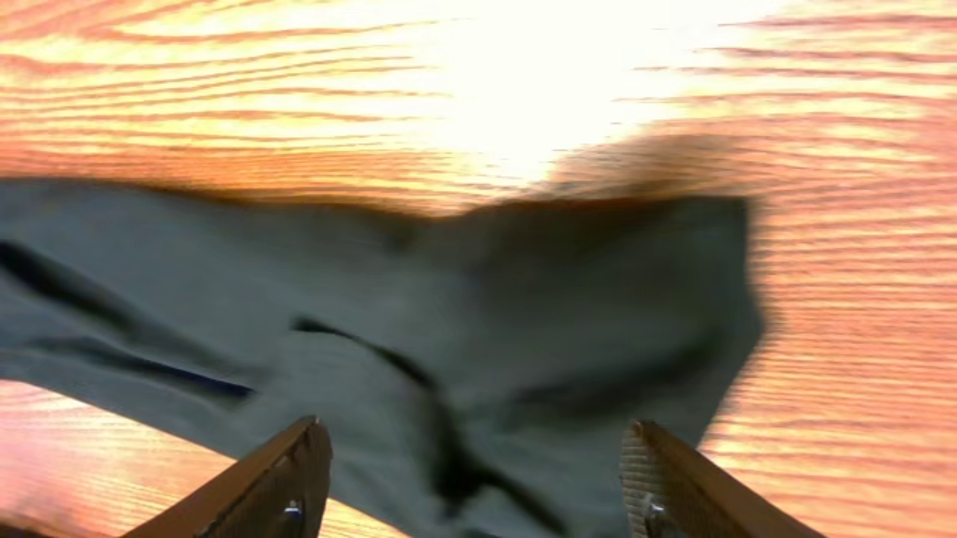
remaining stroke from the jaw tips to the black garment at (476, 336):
0.107 m
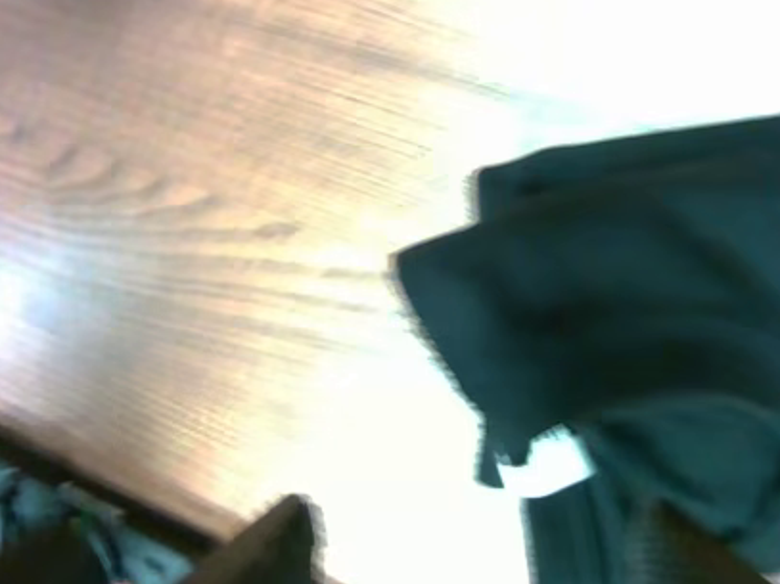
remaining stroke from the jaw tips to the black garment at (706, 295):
0.153 m
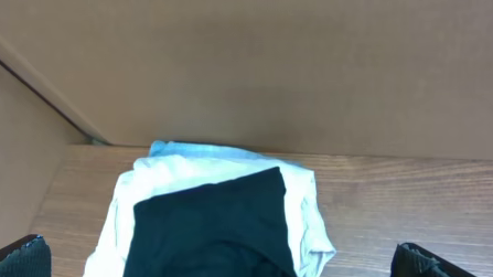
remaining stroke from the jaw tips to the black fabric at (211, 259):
0.206 m
